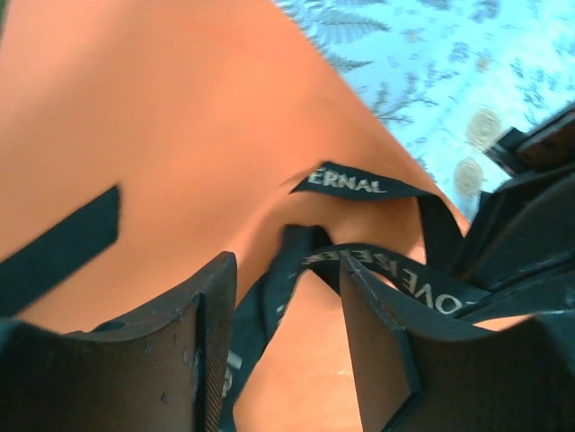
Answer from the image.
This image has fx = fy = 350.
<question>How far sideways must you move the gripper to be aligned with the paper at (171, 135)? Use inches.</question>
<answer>left by 2.5 in</answer>
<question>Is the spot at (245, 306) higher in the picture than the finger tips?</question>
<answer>no</answer>
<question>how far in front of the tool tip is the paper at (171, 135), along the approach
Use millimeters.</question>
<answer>roughly 72 mm</answer>
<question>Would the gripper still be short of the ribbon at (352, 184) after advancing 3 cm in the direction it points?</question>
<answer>yes</answer>
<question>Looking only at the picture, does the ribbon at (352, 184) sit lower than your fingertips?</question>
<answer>no</answer>
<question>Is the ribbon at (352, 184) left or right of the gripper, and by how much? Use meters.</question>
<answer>right by 0.038 m</answer>
